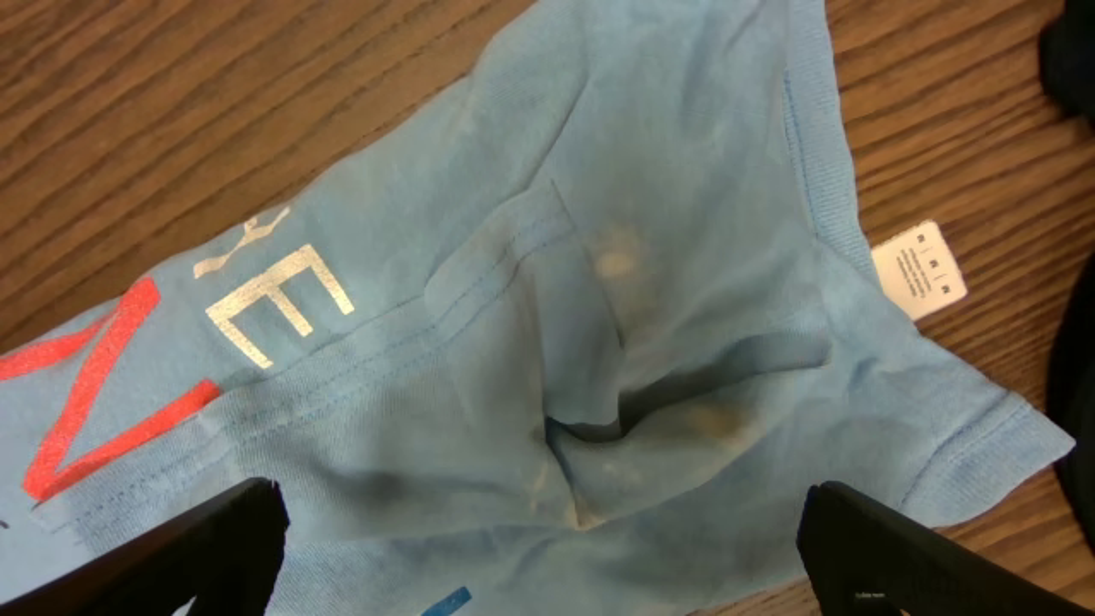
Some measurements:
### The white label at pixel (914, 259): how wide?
About 23 mm

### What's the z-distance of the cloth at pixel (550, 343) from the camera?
About 156 mm

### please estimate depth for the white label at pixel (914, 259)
About 169 mm

